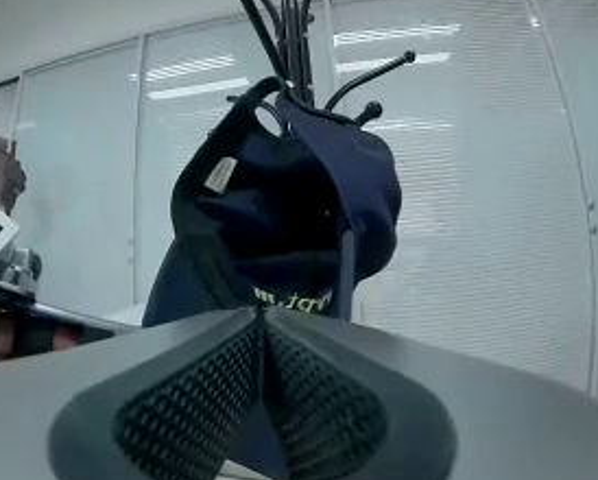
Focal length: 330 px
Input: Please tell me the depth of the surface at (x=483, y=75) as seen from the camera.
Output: ~123.3 cm.
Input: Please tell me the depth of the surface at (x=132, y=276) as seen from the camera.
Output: ~152.3 cm.
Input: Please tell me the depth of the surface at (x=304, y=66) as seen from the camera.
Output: ~42.5 cm.
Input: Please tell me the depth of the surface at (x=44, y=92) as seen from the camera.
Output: ~151.9 cm.
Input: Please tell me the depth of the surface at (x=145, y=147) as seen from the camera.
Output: ~146.3 cm.
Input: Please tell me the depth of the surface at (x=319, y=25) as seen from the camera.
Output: ~129.9 cm.
